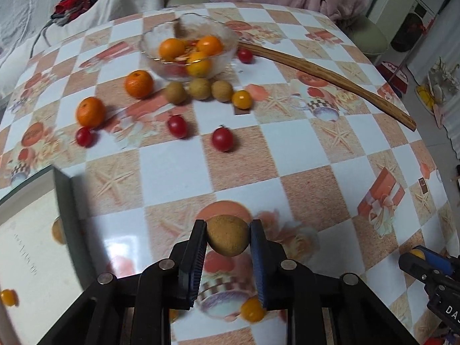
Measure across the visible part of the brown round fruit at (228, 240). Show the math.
Physical size ≈ 2.5 cm
Opposite edges: (226, 214), (230, 257)
Size in the image = sqrt((230 - 226)^2 + (257 - 214)^2) = 43 px
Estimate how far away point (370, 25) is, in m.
0.544
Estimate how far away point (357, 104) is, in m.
0.258
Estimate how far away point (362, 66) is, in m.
0.306
